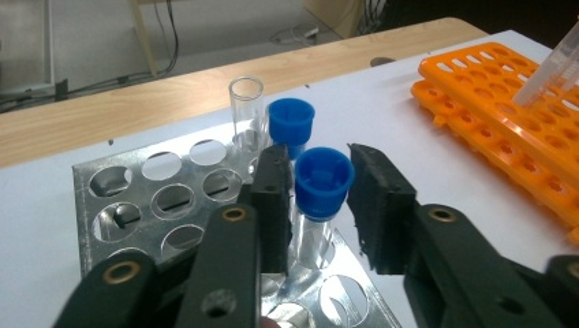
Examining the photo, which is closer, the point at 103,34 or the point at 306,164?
the point at 306,164

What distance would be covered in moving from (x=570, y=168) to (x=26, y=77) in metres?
1.88

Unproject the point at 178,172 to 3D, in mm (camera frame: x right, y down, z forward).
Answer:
(-54, 4, 144)

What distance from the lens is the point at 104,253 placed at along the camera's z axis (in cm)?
11.6

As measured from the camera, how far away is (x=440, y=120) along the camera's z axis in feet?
0.93

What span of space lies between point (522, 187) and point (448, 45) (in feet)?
0.98

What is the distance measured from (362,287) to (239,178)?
73 mm

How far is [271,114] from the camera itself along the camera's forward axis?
0.09 metres

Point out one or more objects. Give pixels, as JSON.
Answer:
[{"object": "open glass tube", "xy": [246, 114]}]

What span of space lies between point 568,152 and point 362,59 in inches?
10.36

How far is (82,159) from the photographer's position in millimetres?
236

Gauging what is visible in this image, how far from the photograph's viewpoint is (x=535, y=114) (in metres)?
0.25

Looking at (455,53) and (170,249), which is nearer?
(170,249)

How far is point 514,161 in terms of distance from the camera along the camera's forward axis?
0.807 feet

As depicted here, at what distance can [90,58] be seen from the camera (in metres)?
1.52

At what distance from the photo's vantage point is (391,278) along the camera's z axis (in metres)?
0.20

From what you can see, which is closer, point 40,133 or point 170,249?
point 170,249

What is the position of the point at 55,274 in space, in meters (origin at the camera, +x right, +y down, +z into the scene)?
(-0.142, 0.067, 0.178)
